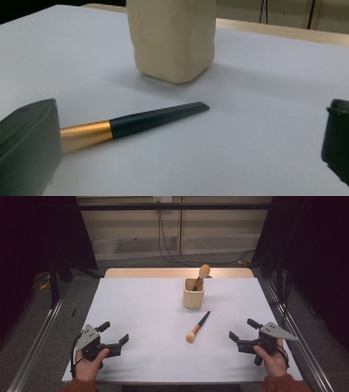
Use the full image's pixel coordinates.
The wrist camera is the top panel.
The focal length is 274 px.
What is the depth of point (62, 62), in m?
0.39
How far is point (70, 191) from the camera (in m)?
0.20
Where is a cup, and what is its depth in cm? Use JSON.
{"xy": [171, 27], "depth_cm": 27.0}
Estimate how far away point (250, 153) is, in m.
0.22
